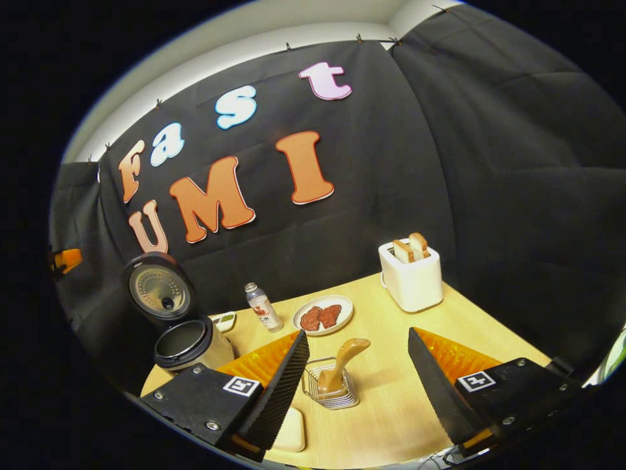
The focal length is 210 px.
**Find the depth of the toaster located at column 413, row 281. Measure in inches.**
17.0 inches.

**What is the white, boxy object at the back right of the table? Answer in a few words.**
A toaster

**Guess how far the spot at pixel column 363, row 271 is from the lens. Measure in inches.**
33.1 inches.

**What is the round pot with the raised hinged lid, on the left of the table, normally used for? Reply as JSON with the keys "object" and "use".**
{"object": "rice cooker", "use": "cooking rice"}

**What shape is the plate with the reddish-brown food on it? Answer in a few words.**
Round

